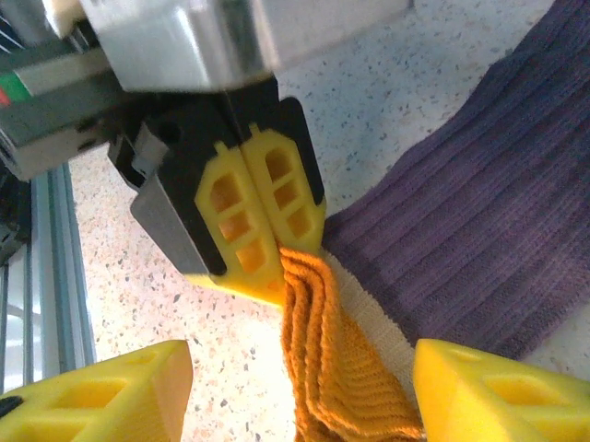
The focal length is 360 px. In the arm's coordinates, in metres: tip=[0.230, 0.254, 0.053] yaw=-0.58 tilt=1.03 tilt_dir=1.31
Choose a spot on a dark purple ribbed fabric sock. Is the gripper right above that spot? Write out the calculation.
Dark purple ribbed fabric sock: at (467, 243)
Spot straight below the gripper: (328, 366)
Error right in the picture ≈ 0.045 m
Error up in the picture ≈ 0.038 m
Picture right, in the arm's axes = (cos(yaw), sin(yaw)) = (cos(-0.58), sin(-0.58)) = (0.836, -0.548)
Picture up, in the arm's axes = (-sin(yaw), cos(yaw)) = (0.548, 0.836)
Move = error right × picture right + error up × picture up = 0.045 × (0.836, -0.548) + 0.038 × (0.548, 0.836) = (0.058, 0.007) m
New position = tip + move = (0.230, 0.254) + (0.058, 0.007) = (0.288, 0.261) m
Length of the move = √(0.058² + 0.007²) = 0.058 m
Lined up (within 0.02 m)? 0.058 ≥ 0.02, so no
